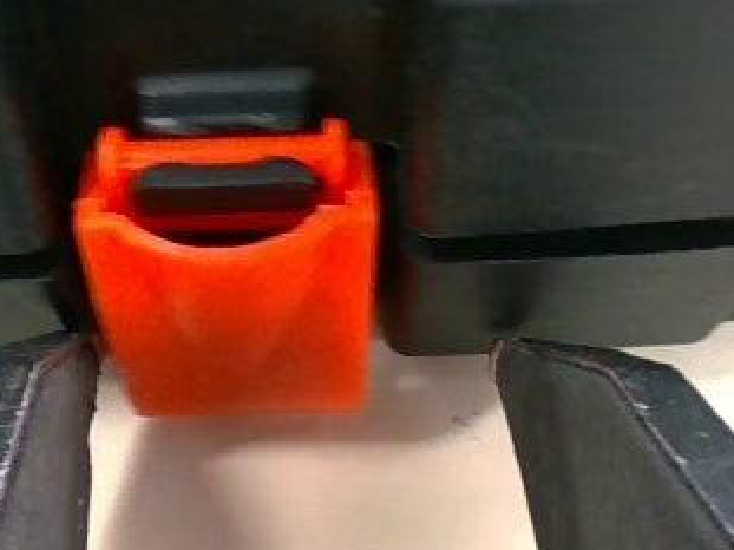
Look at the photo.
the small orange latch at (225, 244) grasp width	26 millimetres
